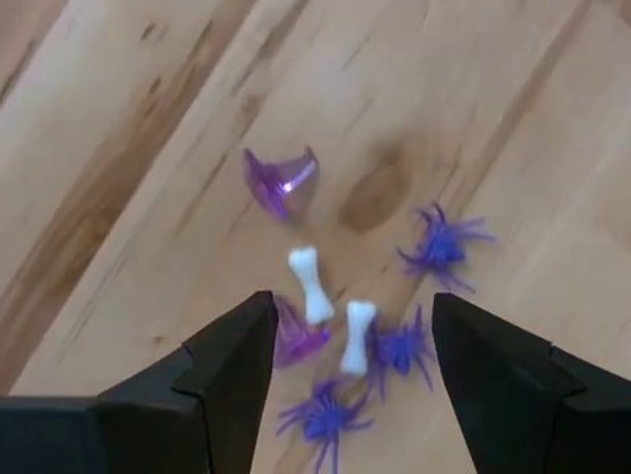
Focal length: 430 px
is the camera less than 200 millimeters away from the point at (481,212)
Yes.
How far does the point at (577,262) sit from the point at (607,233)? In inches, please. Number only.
0.6
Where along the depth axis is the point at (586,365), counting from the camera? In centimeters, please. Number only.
6.6
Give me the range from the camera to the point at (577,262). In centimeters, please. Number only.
15.6
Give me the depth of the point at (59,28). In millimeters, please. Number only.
124
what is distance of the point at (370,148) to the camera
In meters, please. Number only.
0.140
